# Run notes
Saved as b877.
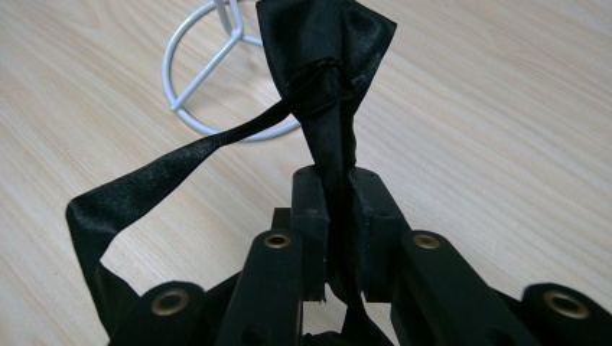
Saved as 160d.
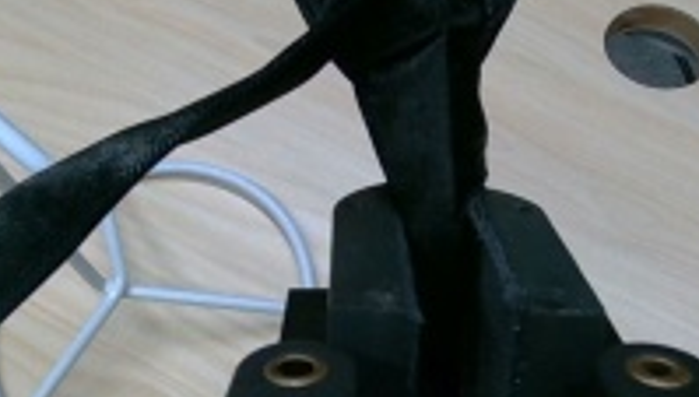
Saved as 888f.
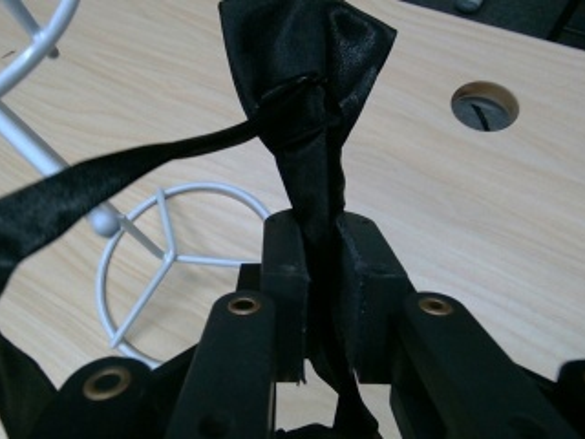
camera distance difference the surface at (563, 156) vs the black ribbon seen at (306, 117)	195 mm
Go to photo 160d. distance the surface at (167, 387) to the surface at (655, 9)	277 mm
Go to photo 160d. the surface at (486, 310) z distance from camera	84 mm
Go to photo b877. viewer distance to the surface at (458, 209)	201 mm
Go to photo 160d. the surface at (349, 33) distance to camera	90 mm
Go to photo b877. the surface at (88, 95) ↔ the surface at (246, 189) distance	149 mm
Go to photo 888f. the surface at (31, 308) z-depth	280 mm
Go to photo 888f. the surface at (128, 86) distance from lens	360 mm
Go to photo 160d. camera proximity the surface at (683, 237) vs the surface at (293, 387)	The surface at (293, 387)
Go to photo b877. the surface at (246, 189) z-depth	211 mm
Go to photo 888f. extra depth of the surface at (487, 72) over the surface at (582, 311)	79 mm
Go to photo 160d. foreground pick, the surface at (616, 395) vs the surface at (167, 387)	The surface at (616, 395)
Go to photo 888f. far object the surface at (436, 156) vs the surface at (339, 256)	The surface at (436, 156)
